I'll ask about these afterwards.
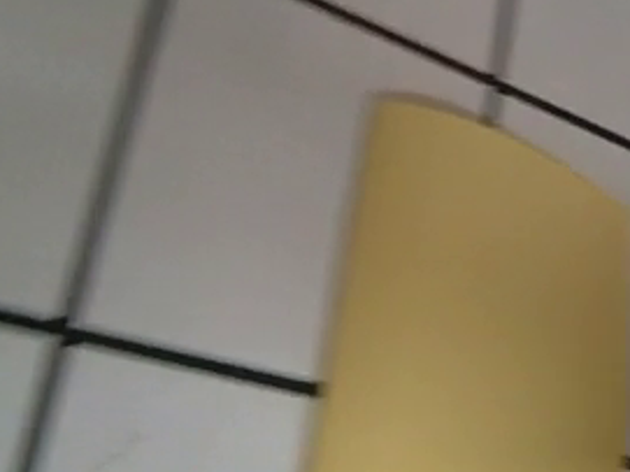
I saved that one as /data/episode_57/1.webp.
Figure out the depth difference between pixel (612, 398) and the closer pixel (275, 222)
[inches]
About 1.5 inches
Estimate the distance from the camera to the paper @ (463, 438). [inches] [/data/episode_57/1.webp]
About 9.5 inches
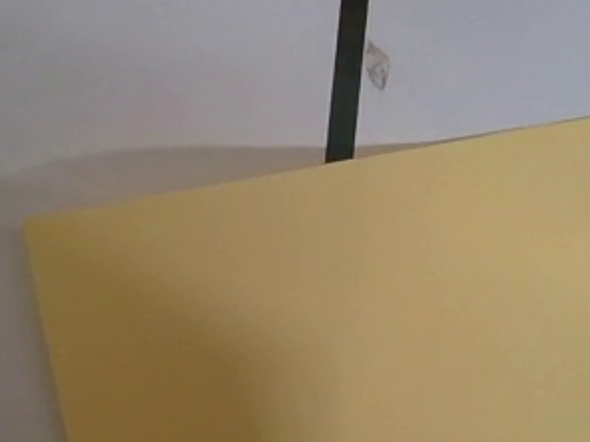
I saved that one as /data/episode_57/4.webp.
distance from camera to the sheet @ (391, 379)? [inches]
About 4.0 inches
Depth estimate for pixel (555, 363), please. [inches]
About 4.5 inches
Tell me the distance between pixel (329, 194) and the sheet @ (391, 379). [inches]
About 1.0 inches
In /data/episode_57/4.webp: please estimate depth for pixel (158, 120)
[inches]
About 3.6 inches
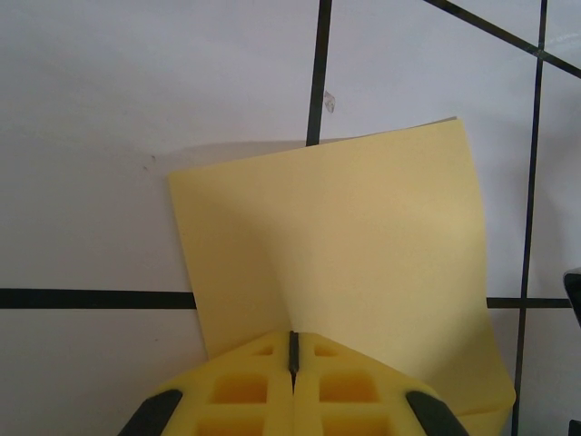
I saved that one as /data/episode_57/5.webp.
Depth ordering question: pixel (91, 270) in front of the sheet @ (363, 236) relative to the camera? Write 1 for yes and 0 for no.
1
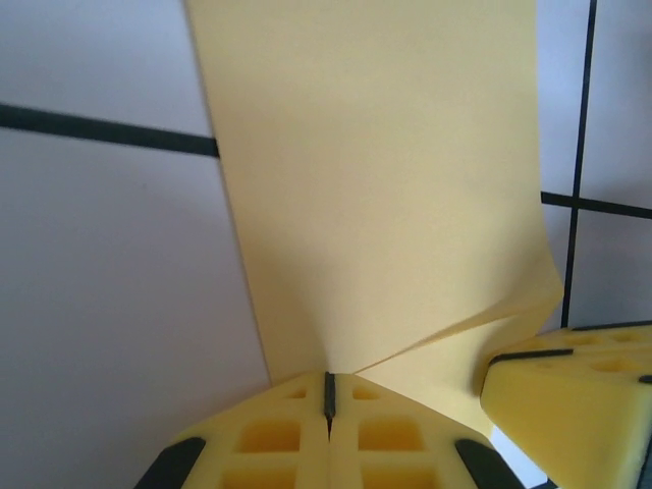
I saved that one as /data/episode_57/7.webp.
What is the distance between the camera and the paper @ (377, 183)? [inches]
About 3.9 inches
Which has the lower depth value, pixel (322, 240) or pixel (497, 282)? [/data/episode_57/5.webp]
Pixel (322, 240)
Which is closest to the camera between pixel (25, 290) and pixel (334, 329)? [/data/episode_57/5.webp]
Pixel (25, 290)
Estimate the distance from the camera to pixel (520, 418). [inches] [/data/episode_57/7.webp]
About 4.2 inches
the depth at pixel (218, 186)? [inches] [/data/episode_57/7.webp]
About 3.2 inches
